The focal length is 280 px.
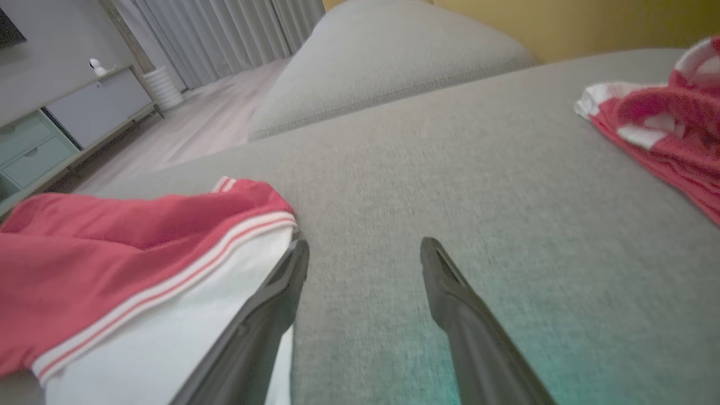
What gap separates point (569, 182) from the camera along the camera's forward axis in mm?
149

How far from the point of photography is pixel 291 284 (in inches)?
3.41

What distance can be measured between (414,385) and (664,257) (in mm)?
115

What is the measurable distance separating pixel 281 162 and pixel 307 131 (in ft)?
0.230

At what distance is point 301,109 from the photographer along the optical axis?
505 millimetres

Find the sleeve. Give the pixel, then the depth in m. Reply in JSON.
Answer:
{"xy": [168, 348], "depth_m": 0.132}

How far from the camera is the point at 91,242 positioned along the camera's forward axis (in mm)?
178

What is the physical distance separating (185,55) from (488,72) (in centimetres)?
387.3

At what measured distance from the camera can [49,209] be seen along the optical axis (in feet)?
0.820

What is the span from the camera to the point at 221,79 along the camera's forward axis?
3242 millimetres

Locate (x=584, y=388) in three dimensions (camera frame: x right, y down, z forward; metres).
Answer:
(0.074, 0.054, 0.089)

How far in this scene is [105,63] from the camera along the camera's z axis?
7.839 feet

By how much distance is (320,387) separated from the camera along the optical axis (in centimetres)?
10.9

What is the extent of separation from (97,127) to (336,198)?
2635 millimetres

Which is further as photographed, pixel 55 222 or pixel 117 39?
pixel 117 39

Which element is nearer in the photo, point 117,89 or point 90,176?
point 90,176

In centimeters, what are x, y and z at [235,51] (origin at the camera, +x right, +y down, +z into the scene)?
(-142.3, -197.9, 310.8)

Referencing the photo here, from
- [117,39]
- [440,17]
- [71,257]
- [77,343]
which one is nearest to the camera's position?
[77,343]
